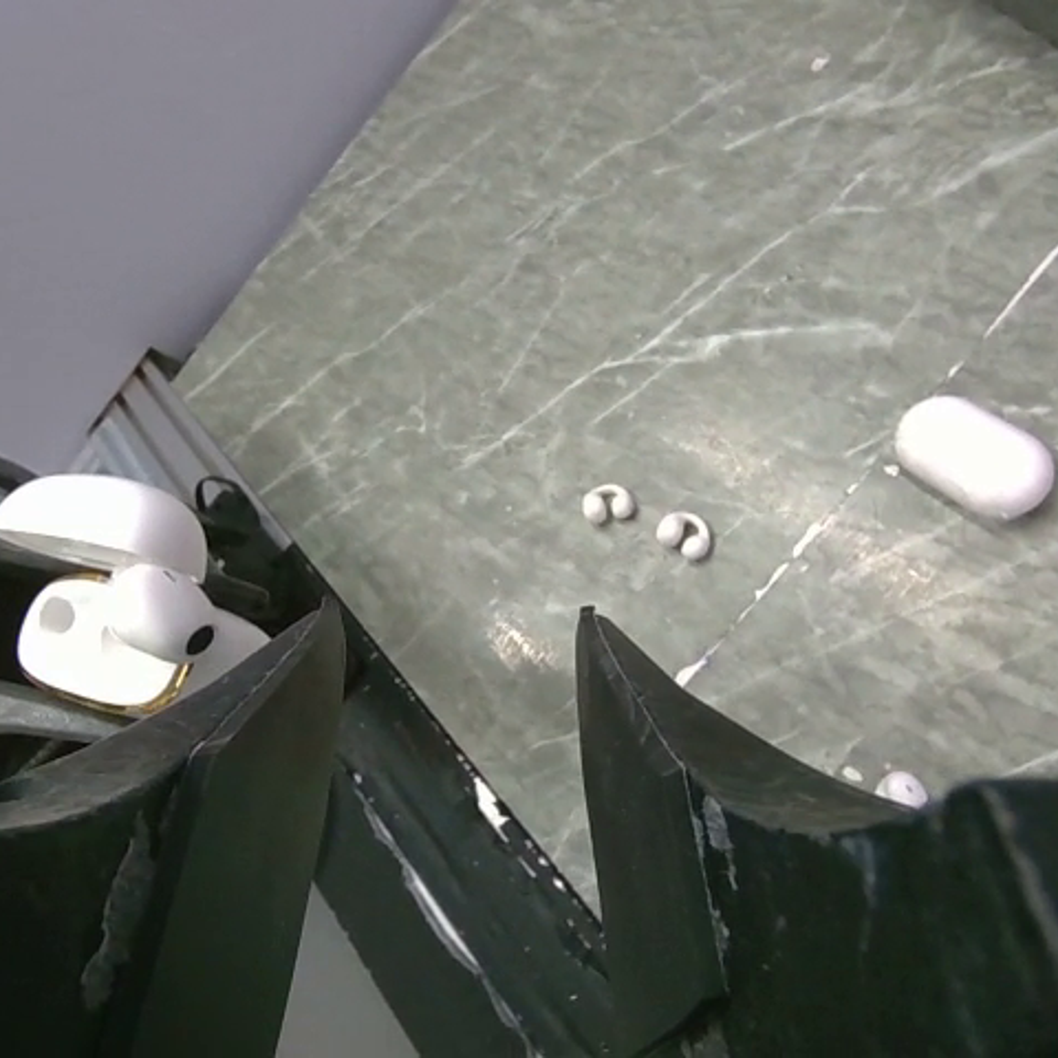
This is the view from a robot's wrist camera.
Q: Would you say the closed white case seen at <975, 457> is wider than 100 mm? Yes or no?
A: No.
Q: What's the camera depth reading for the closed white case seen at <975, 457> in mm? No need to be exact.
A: 369
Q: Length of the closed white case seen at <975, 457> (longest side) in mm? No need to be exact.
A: 66
